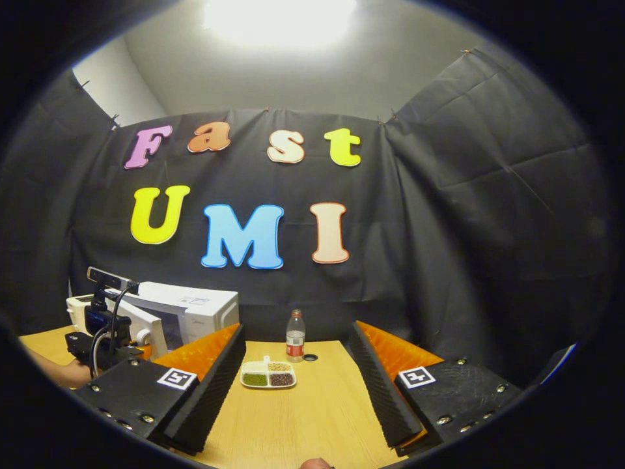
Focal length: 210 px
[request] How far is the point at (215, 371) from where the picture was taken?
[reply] 2.8 in
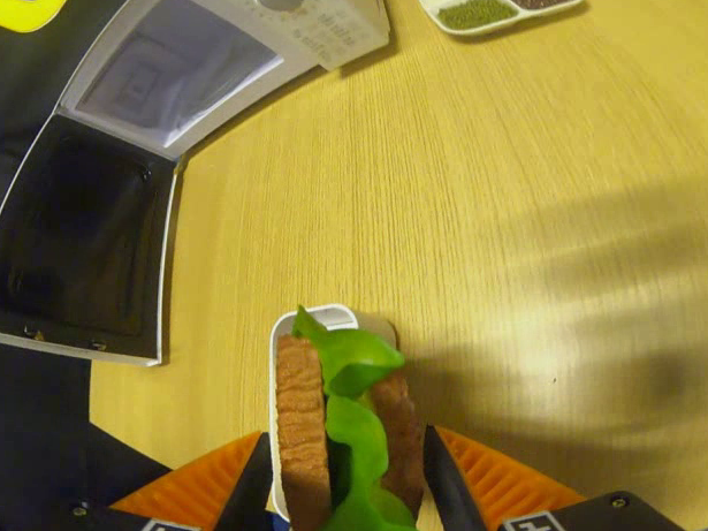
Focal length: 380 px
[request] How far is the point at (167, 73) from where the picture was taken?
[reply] 13.9 in
